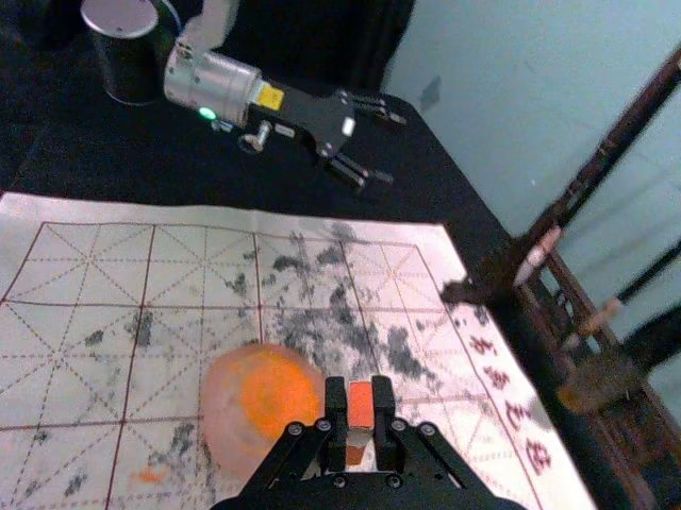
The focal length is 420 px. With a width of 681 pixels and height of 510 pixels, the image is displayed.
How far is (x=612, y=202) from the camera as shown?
449mm

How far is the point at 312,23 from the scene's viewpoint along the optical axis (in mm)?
872

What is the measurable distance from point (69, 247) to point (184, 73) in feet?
0.61

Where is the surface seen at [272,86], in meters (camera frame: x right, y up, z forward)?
(-0.061, 0.159, 0.393)

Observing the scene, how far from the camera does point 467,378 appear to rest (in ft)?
1.26

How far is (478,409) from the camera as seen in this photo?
0.36 metres

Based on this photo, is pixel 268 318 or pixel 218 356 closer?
pixel 218 356

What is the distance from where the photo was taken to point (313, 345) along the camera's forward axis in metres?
0.37

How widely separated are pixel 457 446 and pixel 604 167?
249 mm

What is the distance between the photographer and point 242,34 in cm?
86.6

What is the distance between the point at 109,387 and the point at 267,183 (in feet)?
0.99

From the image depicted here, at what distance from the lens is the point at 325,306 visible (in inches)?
15.94

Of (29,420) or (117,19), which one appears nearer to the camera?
(29,420)

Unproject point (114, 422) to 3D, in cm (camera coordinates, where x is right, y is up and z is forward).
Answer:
(-15.3, -11.4, 28.4)

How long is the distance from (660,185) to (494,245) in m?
0.19

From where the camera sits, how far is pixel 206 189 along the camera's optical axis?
19.07 inches

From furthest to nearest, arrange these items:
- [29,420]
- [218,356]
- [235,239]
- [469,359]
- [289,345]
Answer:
[235,239]
[469,359]
[289,345]
[218,356]
[29,420]

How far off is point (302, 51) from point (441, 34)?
1.004ft

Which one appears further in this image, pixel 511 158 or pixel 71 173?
pixel 511 158

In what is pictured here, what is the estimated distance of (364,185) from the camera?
0.39m

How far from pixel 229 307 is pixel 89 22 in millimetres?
258

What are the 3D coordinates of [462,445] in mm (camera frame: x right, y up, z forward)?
(100, -153, 334)

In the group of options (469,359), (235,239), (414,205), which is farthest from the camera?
(414,205)
